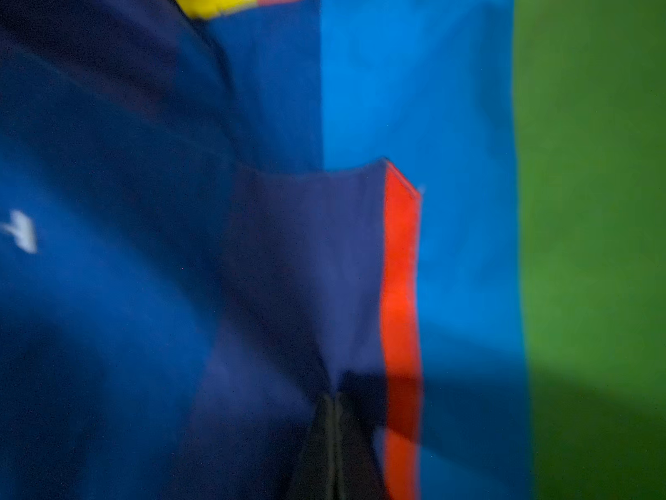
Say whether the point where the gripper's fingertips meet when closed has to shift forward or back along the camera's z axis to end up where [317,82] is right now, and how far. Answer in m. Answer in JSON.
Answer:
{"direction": "forward", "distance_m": 0.022}

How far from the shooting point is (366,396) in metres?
0.10

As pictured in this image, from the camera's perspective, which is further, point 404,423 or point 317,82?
point 317,82

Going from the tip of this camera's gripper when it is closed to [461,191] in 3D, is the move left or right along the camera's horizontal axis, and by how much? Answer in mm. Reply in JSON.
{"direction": "right", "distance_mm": 42}

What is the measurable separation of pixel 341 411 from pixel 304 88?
11.5 cm

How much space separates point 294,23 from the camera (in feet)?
0.40

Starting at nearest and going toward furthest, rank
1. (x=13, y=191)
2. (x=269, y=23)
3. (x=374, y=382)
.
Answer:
(x=13, y=191) → (x=374, y=382) → (x=269, y=23)

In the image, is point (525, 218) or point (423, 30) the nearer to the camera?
point (525, 218)

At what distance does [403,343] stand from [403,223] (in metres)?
0.04

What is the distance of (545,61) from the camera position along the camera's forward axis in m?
0.09

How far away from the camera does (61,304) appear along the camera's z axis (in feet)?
0.24

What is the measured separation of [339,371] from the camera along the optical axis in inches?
4.04

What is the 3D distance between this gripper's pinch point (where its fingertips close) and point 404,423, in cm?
2.4

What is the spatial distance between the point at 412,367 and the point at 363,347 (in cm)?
1.8

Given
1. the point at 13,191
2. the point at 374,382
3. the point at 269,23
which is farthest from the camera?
the point at 269,23

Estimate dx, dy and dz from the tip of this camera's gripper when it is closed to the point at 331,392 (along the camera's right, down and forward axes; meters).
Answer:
(0.000, -0.001, 0.006)

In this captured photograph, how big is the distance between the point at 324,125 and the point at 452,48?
5.2 cm

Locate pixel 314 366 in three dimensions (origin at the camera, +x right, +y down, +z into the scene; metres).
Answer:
(-0.007, 0.041, 0.105)

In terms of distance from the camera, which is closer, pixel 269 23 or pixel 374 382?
pixel 374 382

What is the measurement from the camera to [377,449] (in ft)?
0.30

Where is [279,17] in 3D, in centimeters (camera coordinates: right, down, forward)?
(-2.4, -9.8, 12.5)

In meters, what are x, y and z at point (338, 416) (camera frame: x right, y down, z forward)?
(0.001, 0.044, 0.081)

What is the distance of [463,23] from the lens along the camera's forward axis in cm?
9.6

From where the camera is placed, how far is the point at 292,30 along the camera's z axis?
0.12 metres

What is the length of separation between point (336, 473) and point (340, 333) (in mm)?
44

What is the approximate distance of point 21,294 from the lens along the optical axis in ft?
0.23

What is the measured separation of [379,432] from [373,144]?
9.6 cm
